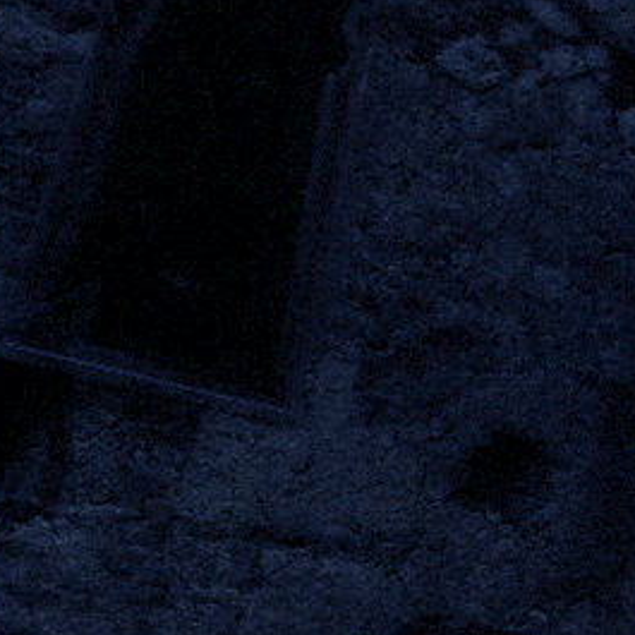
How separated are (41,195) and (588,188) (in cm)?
199

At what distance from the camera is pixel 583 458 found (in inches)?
113

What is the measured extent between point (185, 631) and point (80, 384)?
2.89ft

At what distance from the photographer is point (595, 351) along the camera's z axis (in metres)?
2.90

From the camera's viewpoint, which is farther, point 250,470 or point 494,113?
point 494,113

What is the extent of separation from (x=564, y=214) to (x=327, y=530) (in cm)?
147

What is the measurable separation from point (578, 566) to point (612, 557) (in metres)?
0.14

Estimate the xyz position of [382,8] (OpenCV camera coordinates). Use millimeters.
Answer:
(244, -1141, 2789)

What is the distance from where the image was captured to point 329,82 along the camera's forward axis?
10.1 ft

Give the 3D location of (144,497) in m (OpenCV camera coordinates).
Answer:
(-0.56, 0.59, 2.56)

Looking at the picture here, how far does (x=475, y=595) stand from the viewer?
109 inches

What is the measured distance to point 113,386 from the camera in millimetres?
2556

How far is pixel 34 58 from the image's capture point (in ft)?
8.36

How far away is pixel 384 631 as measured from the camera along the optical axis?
8.86ft

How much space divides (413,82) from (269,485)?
1538 mm

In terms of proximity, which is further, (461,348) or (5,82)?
(461,348)

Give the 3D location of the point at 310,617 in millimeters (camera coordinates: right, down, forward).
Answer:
(-18, 1021, 2650)

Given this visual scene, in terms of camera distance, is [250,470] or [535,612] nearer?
[250,470]

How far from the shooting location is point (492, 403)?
9.22ft

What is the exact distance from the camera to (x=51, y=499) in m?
2.51

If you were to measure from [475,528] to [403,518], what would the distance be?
10.9 inches
